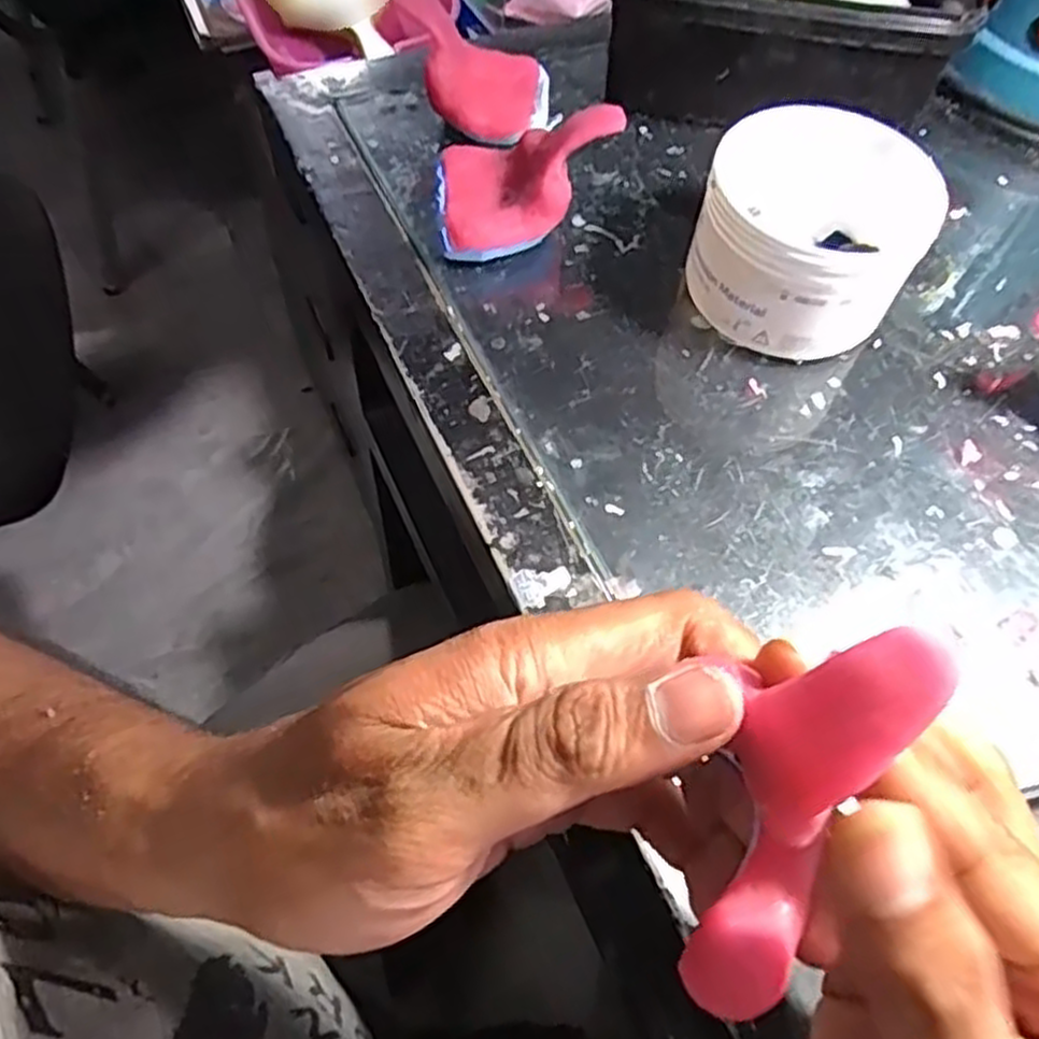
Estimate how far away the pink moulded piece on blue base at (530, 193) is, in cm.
36.7
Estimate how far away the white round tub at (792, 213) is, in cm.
34.1
